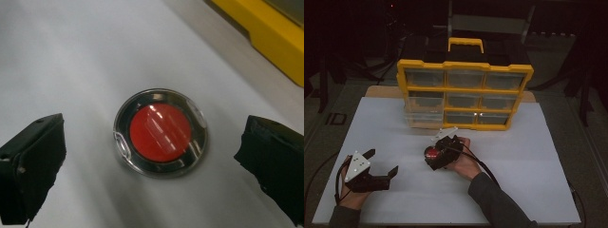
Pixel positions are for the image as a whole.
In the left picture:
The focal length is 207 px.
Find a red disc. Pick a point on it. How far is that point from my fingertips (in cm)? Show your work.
Where the fingertips would meet: pixel (147, 125), depth ≈ 11.2 cm
Red disc: pixel (160, 131), depth ≈ 13.6 cm
Forward = object depth − fingertip depth = 13.6 − 11.2 = 2.4 cm
Right of the fingertips ≈ 1.0 cm
Down from the fingertips ≈ 0.5 cm
Distance = √(forward² + right² + down²) = √(2.4² + 1.0² + 0.5²) = 2.6 cm
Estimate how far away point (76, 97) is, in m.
0.158
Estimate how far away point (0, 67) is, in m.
0.174
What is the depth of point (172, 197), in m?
0.127
